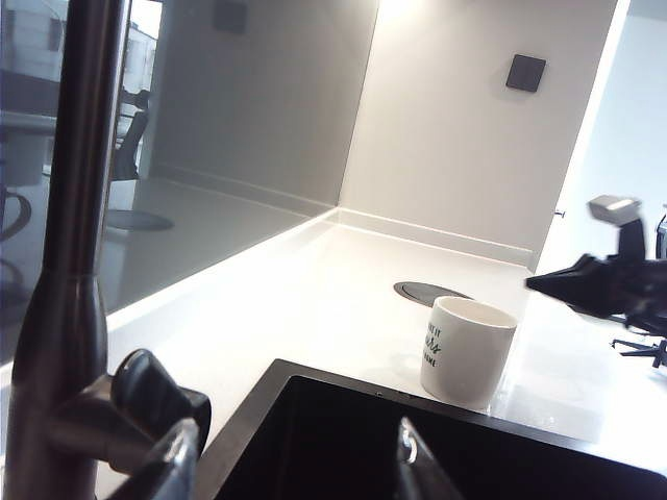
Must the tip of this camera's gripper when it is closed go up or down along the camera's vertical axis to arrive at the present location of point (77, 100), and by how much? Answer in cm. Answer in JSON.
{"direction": "up", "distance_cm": 10.2}

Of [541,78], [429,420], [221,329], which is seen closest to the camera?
[429,420]

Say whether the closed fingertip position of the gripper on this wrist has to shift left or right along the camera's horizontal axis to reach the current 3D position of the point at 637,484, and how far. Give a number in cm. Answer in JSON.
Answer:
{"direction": "right", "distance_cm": 27.9}

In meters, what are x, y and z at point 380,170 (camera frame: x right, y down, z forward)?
(0.113, -0.236, 1.378)

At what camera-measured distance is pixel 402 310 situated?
2.457 feet

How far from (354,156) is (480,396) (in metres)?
0.996

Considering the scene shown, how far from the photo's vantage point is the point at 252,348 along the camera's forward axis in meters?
0.508

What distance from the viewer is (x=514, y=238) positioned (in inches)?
54.50

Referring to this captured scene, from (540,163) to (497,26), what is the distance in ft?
1.262

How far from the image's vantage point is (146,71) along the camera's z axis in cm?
39.2

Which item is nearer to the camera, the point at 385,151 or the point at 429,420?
the point at 429,420

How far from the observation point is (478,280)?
1.097 metres

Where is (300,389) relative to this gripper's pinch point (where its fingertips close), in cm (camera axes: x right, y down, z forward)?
(-3.1, 9.7, 36.8)

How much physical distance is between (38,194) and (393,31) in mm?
1186

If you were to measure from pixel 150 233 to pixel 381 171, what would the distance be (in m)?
0.999

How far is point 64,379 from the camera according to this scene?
22.2 centimetres

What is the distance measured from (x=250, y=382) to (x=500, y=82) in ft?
3.807

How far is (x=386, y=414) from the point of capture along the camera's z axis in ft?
1.493

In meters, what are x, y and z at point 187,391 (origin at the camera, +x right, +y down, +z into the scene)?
(-0.071, 0.064, 0.218)

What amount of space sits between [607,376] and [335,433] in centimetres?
41.6

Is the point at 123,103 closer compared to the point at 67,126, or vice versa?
the point at 67,126

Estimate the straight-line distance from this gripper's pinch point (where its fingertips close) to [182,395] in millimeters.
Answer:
125

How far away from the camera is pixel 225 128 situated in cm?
56.2

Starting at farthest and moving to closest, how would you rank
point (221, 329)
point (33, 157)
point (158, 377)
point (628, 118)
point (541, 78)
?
point (628, 118) > point (541, 78) > point (221, 329) > point (33, 157) > point (158, 377)

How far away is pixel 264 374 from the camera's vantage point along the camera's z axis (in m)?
0.452

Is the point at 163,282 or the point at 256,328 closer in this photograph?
the point at 163,282

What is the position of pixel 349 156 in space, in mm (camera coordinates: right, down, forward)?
(21, -276, 1377)
